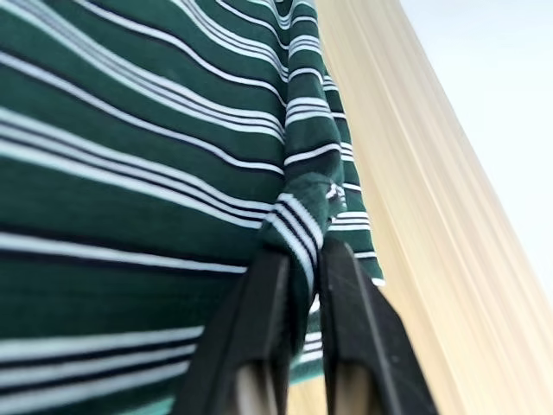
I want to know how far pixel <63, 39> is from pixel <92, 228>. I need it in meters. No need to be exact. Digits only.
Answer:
0.08
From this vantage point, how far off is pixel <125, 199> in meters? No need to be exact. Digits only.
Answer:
0.10
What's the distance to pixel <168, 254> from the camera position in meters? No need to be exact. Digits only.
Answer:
0.10
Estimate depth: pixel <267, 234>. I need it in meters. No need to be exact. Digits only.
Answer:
0.08
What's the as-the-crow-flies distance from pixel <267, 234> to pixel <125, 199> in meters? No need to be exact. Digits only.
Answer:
0.06
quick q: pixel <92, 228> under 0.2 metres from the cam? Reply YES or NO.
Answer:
YES
